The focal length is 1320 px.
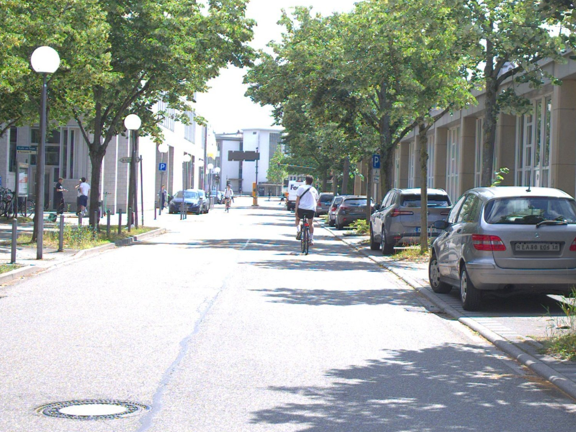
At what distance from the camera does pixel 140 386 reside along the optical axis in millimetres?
9846

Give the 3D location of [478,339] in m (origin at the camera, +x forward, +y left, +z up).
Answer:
(13.85, -1.99, -1.29)

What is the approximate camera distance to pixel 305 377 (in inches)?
420

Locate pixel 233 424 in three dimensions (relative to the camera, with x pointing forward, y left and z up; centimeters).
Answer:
(844, 34, -132)

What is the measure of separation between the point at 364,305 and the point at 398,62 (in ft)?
40.9

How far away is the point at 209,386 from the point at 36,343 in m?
3.04

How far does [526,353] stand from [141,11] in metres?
26.6

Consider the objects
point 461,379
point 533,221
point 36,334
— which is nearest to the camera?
point 461,379

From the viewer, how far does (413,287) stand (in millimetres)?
20803

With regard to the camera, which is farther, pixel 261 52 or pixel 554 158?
pixel 261 52

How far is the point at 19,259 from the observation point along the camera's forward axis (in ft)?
78.5

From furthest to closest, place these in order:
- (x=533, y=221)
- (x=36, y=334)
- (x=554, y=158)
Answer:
(x=554, y=158)
(x=533, y=221)
(x=36, y=334)

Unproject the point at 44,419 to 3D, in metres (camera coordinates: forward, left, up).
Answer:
(8.56, 1.57, -1.30)

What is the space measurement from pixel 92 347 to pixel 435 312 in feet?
19.7

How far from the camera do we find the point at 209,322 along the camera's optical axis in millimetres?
14652

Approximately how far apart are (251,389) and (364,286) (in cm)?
1098

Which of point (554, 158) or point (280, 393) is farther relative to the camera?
point (554, 158)

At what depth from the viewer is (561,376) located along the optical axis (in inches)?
428

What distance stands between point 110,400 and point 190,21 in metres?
28.1

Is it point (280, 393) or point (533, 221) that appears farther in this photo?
point (533, 221)

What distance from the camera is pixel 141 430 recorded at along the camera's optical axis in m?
8.17

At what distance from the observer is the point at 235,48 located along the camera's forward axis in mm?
39249

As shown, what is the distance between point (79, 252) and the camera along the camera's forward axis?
91.6 ft
